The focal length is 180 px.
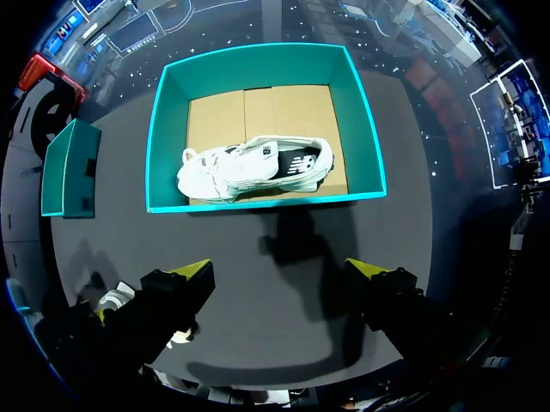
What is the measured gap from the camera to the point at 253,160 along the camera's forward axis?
26.8cm

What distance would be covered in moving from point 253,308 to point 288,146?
354 millimetres

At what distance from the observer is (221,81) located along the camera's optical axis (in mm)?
338

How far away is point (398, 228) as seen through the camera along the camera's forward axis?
0.38 metres

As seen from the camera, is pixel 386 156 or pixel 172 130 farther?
pixel 386 156

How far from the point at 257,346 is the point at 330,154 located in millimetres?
470

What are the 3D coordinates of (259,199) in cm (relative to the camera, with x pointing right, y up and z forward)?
(-3.9, -0.3, 35.6)

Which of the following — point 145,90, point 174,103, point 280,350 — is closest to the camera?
point 174,103

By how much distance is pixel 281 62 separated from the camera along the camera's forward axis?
11.85 inches

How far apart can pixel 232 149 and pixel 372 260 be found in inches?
15.05

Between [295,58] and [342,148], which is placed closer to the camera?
[295,58]

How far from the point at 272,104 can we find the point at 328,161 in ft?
0.72

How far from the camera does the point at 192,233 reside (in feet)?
1.20

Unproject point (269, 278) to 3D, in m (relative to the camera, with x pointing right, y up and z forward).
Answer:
(-0.020, -0.172, 0.363)

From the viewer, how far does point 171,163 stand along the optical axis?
1.013 ft

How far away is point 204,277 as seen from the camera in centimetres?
9.0

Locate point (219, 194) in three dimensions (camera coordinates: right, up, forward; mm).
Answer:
(-102, 6, 302)

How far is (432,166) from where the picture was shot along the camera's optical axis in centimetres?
39.0

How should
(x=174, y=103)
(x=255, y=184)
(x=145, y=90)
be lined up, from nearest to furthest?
(x=255, y=184), (x=174, y=103), (x=145, y=90)

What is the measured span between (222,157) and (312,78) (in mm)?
284

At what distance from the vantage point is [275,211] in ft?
1.22

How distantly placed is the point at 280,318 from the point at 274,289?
8.0cm
